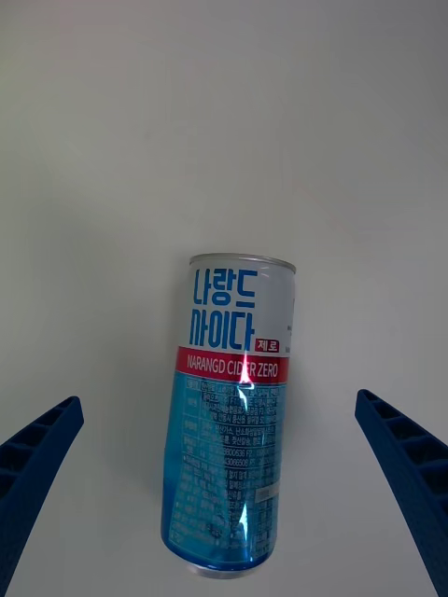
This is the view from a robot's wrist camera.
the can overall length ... 13 cm
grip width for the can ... 5 cm
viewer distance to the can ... 15 cm
